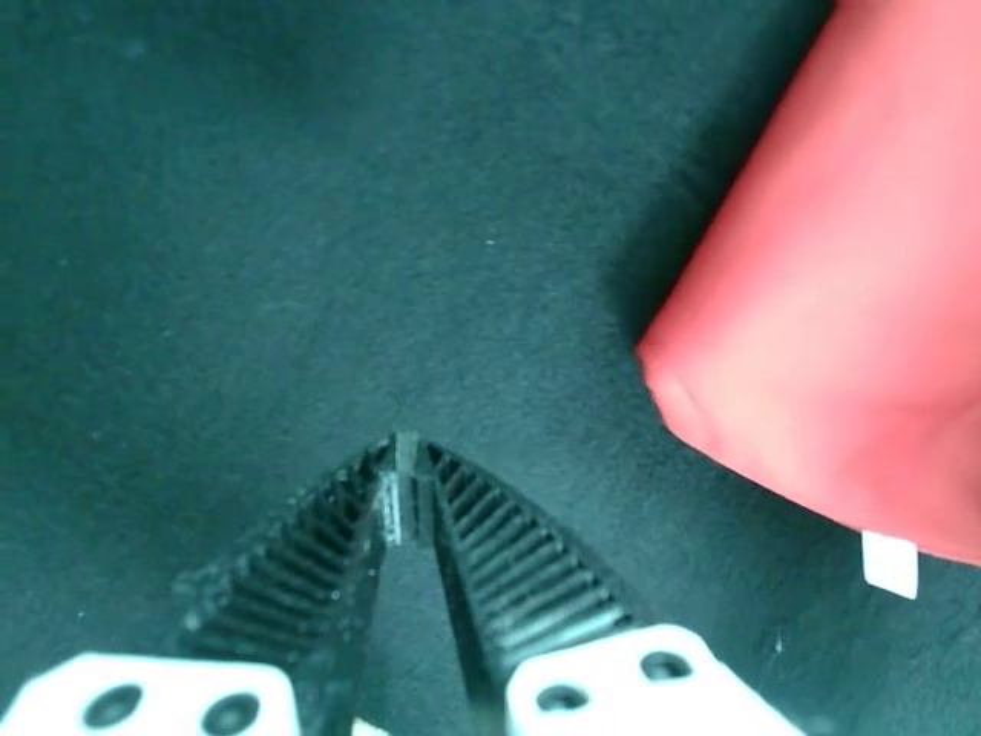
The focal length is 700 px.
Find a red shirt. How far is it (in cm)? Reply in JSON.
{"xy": [859, 307], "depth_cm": 18.6}
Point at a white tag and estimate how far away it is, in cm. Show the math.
Pixel: (891, 563)
Edge pixels: (863, 565), (917, 565)
Apparent span = 917 - 863 = 54 px
Real span ≈ 1.6 cm
Depth = focal length * real span / apparent span = 700 * 1.6 / 54 = 20.7 cm
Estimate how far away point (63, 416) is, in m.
0.202
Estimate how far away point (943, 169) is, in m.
0.179
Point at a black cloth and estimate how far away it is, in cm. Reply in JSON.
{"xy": [232, 232], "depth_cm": 19.3}
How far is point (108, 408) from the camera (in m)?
0.201
